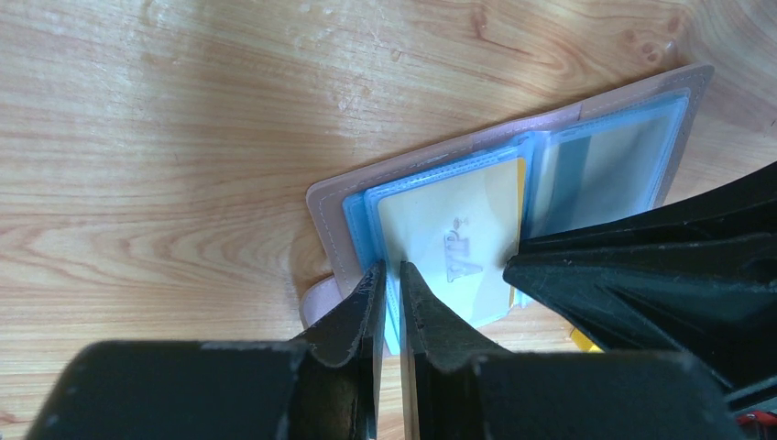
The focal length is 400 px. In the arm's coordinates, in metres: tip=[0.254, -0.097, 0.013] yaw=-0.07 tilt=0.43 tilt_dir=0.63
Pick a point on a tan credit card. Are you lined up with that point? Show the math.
Tan credit card: at (449, 220)
Where the gripper would land: (384, 256)
Gap right in the picture: about 0.022 m
Gap up in the picture: about 0.019 m
Picture right, in the arm's axes = (cos(yaw), sin(yaw)) = (cos(-0.07), sin(-0.07)) = (0.998, -0.070)
Picture up, in the arm's axes = (-sin(yaw), cos(yaw)) = (0.070, 0.998)
Move = gap right * picture right + gap up * picture up = 0.022 * (0.998, -0.070) + 0.019 * (0.070, 0.998) = (0.023, 0.017) m
Goal = tip + move = (0.254, -0.097) + (0.023, 0.017) = (0.277, -0.080) m
Distance to move = sqrt(0.023^2 + 0.017^2) = 0.029 m
Lined up (within 0.02 m)? 0.029 >= 0.02, so no
